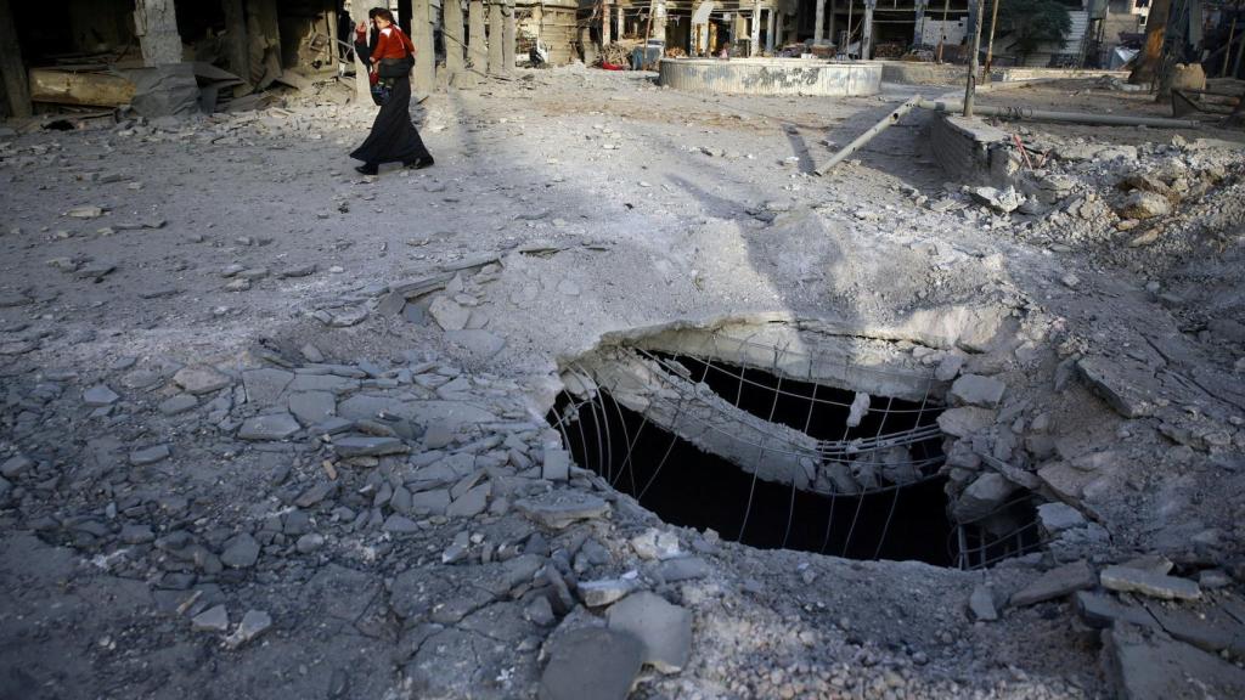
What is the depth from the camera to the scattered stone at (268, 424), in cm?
343.2
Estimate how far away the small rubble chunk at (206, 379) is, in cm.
367.8
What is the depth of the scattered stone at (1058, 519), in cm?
372.9
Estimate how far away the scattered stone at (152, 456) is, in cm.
318.4
